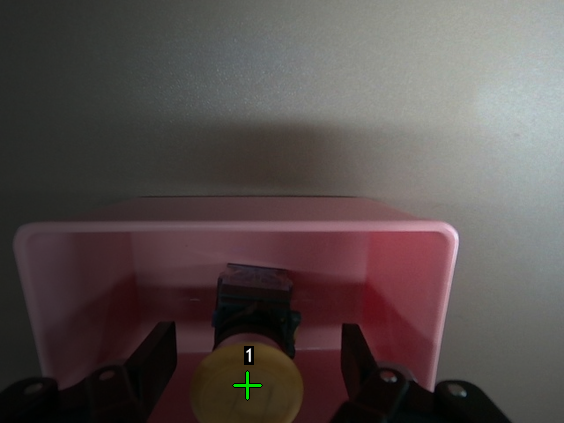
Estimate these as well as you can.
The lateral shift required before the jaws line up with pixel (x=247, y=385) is 0.2 cm left.
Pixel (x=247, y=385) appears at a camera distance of 11.1 cm.
